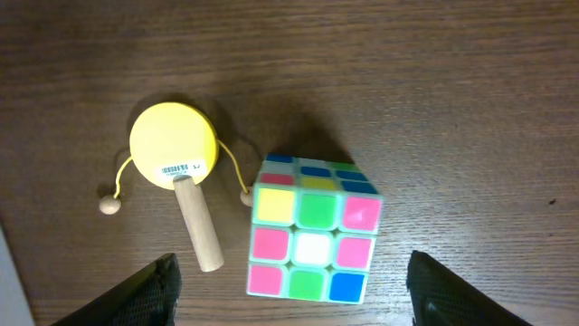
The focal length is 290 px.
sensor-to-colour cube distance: 128mm
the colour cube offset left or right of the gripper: Right: 13mm
